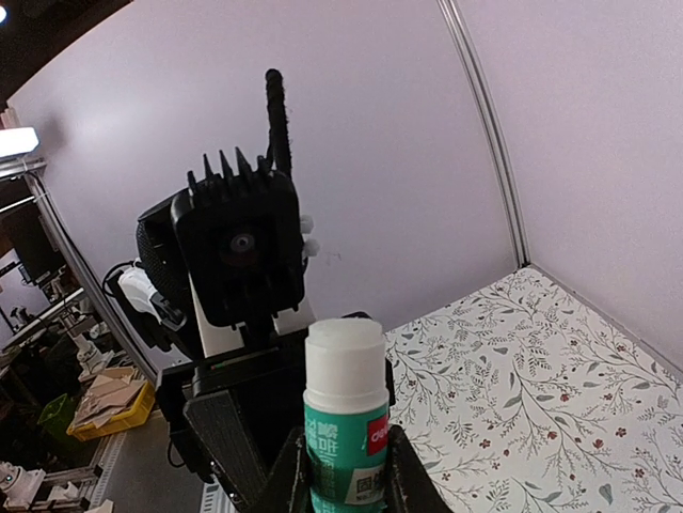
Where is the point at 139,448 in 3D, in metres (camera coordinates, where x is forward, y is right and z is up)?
(0.747, -0.526, -0.500)

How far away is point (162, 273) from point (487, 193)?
0.796 metres

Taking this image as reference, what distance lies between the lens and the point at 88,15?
1827mm

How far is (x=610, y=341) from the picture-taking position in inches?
20.51

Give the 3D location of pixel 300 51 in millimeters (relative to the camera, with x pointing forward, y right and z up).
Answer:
(659, -86, 410)

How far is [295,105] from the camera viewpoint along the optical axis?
0.697 meters

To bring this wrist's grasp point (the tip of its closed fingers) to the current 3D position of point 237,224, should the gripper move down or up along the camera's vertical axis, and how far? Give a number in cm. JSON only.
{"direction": "up", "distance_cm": 6.0}

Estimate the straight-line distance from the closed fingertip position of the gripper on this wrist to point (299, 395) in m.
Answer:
0.044

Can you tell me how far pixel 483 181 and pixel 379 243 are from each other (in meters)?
0.294

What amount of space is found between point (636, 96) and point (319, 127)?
0.581 m

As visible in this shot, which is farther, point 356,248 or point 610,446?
point 356,248

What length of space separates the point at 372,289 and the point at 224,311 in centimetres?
76.5

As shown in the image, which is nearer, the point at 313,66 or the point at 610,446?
the point at 610,446

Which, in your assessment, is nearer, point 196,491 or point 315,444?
point 315,444

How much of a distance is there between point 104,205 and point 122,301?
422 millimetres

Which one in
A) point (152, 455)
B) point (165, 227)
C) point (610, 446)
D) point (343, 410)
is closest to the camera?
point (343, 410)

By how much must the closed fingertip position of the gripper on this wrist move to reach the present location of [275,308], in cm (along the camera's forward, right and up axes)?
(2.4, -2.3, 3.5)

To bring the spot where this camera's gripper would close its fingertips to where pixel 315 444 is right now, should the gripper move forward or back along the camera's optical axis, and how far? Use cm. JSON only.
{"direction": "back", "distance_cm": 1.9}

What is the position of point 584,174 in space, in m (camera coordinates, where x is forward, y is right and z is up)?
(0.534, 0.425, 0.140)

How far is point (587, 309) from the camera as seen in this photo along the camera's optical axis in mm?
617

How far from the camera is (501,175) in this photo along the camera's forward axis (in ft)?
2.637

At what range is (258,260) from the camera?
10.5 centimetres

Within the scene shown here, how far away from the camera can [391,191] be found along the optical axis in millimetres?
790

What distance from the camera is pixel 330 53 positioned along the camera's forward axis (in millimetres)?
669

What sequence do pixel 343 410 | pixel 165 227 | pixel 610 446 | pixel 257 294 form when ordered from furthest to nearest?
pixel 610 446 → pixel 165 227 → pixel 257 294 → pixel 343 410

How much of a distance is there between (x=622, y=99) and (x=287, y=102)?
1.984 ft

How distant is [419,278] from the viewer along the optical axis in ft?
2.865
